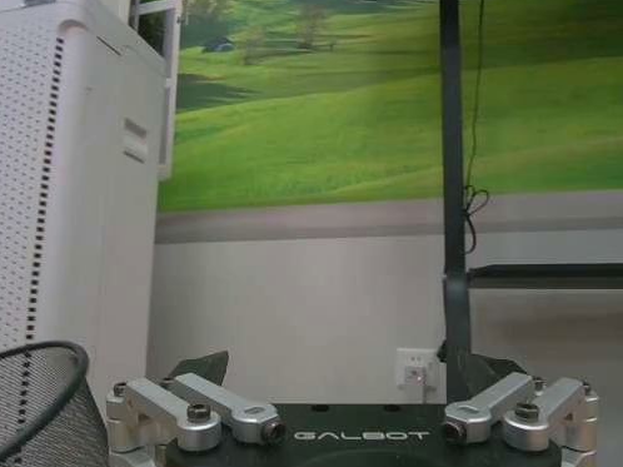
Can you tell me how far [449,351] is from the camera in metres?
0.797

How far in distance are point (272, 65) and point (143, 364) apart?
31.98 inches

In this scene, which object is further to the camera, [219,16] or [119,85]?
[219,16]

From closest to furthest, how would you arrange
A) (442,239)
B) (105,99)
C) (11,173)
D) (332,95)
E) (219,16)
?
(11,173) → (105,99) → (442,239) → (332,95) → (219,16)

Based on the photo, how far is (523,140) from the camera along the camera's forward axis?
1.087 meters

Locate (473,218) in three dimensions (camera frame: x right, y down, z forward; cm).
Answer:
(36.5, -3.3, 109.4)

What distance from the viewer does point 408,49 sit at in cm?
120.3

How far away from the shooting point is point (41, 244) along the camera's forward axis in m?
0.773

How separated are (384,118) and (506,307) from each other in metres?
0.522

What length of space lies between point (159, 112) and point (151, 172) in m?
0.137

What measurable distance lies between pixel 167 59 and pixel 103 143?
621mm

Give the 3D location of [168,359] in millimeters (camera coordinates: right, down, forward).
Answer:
(-365, 324, 1246)

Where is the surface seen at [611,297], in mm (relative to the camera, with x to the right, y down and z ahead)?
(617, 132, 985)

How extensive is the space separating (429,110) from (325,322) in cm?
55.8

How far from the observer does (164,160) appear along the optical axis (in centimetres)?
134.7

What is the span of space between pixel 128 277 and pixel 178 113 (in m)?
0.589

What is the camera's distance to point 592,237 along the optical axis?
39.96 inches

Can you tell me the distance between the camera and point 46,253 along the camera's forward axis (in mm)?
771

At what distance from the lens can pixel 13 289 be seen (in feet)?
2.510

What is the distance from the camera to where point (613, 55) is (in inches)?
41.83

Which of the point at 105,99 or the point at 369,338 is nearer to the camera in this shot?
the point at 105,99

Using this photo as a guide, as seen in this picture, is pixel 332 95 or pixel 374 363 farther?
pixel 332 95

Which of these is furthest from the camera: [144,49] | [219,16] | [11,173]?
[219,16]
